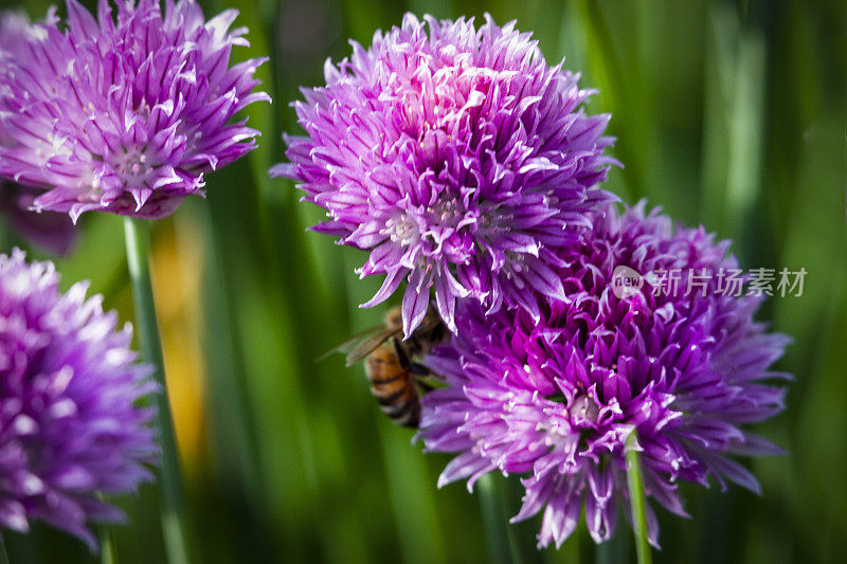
- How wide is the purple chive flower at (611, 380) from the gripper's point of view?
[A] 0.032 m
[B] 0.016 m
- [A]
- Which of the honeybee and the purple chive flower at (611, 380) is at the front, depth-wise?
[A] the purple chive flower
[B] the honeybee
- [A]
- Estimate the distance that separates the purple chive flower at (611, 380) and the green plant stem at (637, 502).
- 0.011 m.
